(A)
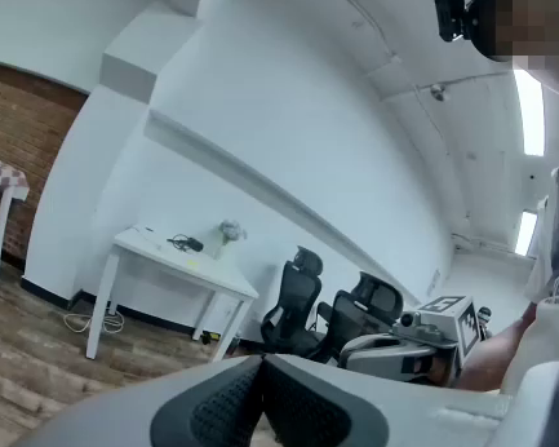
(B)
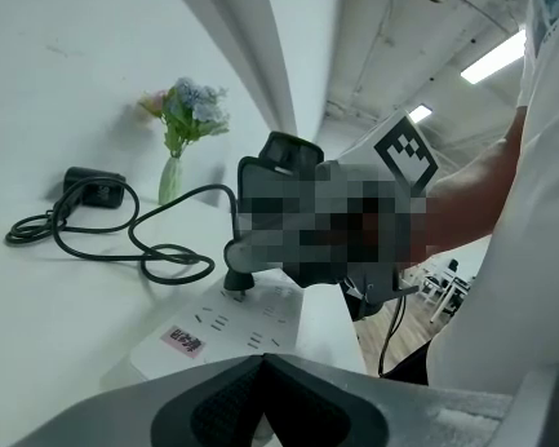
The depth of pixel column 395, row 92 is 9.7 feet.
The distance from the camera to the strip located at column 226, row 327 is 0.4 feet.
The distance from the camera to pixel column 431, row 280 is 10.3 feet.
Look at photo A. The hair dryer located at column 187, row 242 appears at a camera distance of 4.4 feet.
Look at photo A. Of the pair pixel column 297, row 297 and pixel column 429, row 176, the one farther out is pixel column 429, row 176.
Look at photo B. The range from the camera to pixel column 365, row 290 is 0.5 feet.
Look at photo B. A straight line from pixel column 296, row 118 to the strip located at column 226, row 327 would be 6.0 feet long.
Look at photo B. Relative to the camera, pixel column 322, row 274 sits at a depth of 0.7 feet.
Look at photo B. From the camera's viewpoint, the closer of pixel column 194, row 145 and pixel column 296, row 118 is pixel column 194, row 145.
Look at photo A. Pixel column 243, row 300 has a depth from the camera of 3.5 feet.
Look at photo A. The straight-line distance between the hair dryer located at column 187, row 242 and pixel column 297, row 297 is 3.1 feet.
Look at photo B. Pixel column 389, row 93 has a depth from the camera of 10.1 feet.
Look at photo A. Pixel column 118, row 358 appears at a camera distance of 2.6 feet.
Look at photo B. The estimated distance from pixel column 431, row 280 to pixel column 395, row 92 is 11.3 feet.
